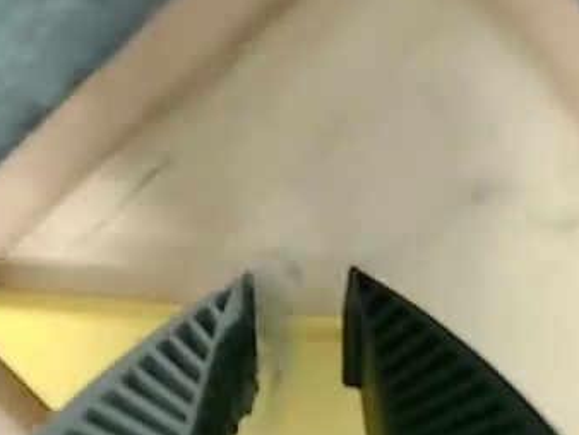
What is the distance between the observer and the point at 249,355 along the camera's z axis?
0.393 ft

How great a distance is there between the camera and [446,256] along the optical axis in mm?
124

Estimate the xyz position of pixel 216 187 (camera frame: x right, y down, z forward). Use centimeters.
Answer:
(-1.1, -0.5, 12.2)

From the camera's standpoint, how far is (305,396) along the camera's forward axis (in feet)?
0.431

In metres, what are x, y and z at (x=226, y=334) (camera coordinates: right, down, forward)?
(-0.009, 0.016, 0.109)

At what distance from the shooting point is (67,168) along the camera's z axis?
0.398 ft

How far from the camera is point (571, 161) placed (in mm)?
120

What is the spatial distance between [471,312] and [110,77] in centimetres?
6.8

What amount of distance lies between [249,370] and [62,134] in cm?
4.6

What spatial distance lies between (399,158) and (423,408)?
0.041m

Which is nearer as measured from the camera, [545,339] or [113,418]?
[113,418]

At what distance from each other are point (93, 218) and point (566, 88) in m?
0.076

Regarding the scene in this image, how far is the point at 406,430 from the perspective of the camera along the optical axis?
0.308 ft

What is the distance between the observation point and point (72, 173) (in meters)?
0.122

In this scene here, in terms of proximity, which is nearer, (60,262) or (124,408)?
(124,408)

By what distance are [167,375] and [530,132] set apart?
2.57 inches

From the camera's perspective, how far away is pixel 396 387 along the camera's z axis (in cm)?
10.1

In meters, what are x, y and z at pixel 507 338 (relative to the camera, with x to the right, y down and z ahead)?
(0.036, 0.020, 0.127)

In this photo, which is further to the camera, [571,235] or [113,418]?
[571,235]

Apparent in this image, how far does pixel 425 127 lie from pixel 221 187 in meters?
0.033

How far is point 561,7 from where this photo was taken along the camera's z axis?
11.4cm
